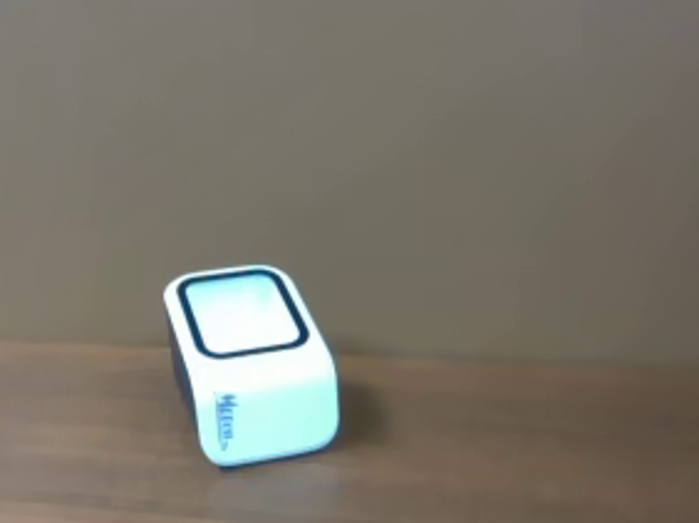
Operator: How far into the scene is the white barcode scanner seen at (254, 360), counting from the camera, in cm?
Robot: The depth of the white barcode scanner seen at (254, 360) is 48.6 centimetres.
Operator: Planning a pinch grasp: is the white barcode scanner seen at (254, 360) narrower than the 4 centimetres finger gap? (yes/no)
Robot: no
